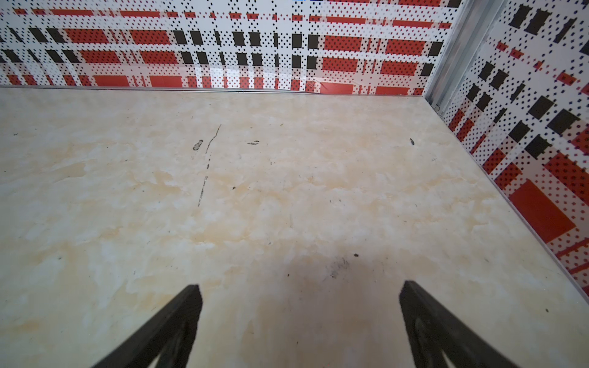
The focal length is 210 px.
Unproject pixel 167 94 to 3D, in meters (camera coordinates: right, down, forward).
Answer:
(-0.242, -0.147, 0.378)

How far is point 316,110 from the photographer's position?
352mm

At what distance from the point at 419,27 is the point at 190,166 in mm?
433

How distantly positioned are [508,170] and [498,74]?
5.46 inches

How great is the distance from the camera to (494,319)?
0.519 ft

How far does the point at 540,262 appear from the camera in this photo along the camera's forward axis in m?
0.189

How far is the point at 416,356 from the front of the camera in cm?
7.3

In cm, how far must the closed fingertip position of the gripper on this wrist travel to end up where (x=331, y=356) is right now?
8.3

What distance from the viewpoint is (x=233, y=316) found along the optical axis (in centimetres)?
15.6

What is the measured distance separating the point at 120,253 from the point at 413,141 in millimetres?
370

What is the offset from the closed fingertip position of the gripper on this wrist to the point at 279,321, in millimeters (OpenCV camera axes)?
(-13, 49, 60)

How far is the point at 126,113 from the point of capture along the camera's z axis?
0.333m

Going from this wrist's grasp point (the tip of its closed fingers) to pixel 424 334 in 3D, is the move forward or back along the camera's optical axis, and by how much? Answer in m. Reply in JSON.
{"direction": "back", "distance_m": 0.028}

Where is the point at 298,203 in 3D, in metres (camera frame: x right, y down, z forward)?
(0.000, 0.024, 0.225)

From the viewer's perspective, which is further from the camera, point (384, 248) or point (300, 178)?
point (300, 178)

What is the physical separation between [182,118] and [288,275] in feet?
0.942

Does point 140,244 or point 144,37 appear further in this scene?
point 144,37

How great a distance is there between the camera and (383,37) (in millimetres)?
374

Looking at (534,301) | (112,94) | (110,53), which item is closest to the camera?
(534,301)

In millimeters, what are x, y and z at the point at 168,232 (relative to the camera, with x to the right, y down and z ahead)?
(-127, 48, 200)

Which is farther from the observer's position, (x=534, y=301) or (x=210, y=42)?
(x=210, y=42)

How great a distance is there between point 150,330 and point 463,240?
249mm

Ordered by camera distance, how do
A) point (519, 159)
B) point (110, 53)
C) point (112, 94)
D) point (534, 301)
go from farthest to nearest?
point (110, 53) → point (112, 94) → point (519, 159) → point (534, 301)

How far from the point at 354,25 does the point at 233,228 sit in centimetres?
38.0

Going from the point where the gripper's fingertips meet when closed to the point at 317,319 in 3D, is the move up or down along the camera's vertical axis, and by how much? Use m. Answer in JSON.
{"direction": "down", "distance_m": 0.049}

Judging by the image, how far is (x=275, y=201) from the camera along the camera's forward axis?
227mm

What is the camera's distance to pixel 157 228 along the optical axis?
0.665 feet
